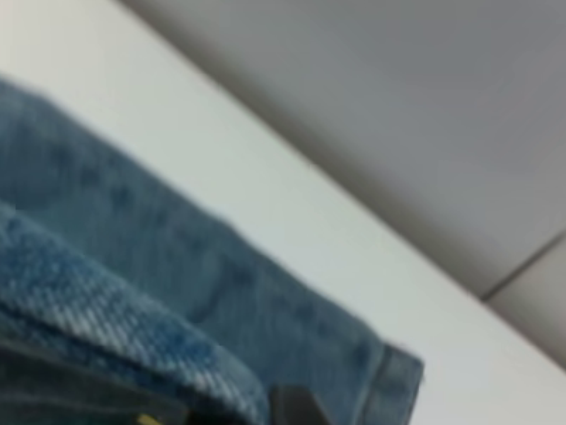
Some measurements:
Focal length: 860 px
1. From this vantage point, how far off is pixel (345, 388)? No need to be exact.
14 in
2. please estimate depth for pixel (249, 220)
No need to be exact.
15 in
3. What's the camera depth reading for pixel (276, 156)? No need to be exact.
16 in
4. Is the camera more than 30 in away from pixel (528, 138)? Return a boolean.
False
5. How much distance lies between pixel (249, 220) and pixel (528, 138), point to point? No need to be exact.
5 in
